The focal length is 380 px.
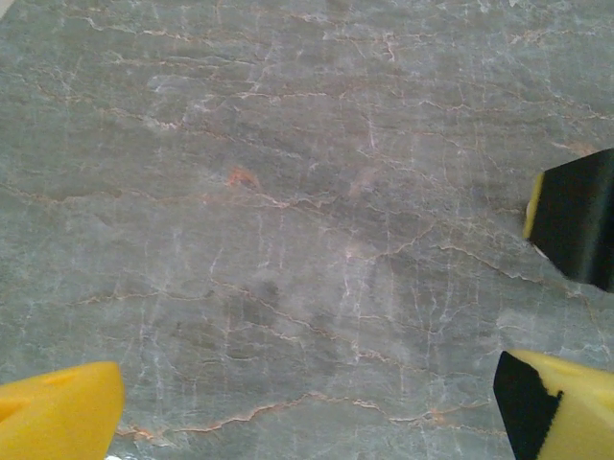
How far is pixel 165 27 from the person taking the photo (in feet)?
0.792

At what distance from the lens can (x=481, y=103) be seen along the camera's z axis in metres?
0.261

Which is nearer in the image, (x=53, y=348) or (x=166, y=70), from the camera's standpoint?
(x=53, y=348)

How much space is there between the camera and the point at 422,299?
229mm

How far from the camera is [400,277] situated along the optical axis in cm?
23.0

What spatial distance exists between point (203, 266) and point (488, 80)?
233mm

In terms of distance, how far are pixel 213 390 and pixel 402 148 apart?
0.186 m

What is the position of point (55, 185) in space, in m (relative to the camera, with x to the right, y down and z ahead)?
(-0.141, -0.026, 0.214)

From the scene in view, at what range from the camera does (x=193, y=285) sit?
0.213 meters

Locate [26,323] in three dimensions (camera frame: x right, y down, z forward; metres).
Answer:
(-0.147, 0.049, 0.198)

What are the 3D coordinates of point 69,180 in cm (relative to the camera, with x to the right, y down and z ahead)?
(-13.4, -2.9, 21.5)

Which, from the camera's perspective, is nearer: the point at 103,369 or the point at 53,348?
the point at 103,369

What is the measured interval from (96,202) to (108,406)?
0.514ft

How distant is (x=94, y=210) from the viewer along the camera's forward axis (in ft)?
0.702

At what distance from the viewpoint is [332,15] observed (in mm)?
259

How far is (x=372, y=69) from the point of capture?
0.255 meters

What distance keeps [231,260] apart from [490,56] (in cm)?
23.3

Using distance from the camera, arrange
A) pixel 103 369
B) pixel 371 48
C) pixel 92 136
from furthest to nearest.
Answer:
pixel 371 48
pixel 92 136
pixel 103 369

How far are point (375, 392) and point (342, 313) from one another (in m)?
0.048

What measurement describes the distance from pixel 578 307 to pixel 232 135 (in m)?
0.246

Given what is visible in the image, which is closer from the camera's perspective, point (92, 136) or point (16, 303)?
point (16, 303)

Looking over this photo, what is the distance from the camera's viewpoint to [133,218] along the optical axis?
21.6 cm

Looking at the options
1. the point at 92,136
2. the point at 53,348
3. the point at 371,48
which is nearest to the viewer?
the point at 53,348
